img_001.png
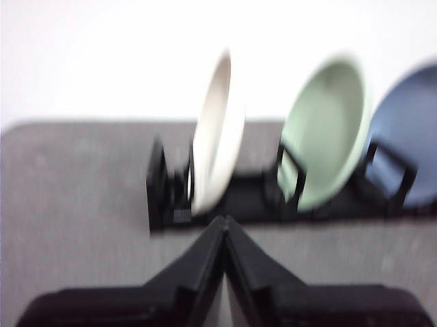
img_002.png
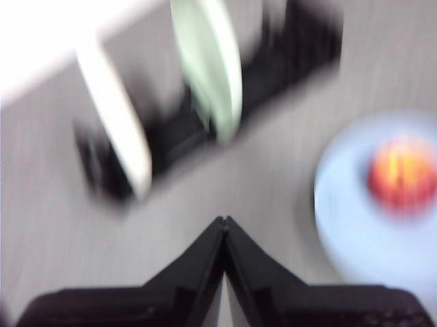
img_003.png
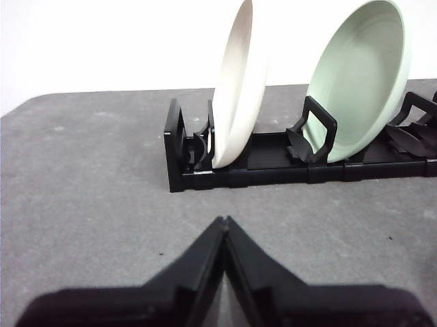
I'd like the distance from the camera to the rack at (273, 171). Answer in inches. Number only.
14.7

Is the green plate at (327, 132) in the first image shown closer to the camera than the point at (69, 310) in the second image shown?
no

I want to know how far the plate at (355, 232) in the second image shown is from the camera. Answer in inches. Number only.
14.3

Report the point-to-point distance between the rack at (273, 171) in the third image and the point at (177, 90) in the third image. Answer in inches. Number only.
17.2

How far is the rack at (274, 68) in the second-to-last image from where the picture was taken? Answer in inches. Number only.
19.4

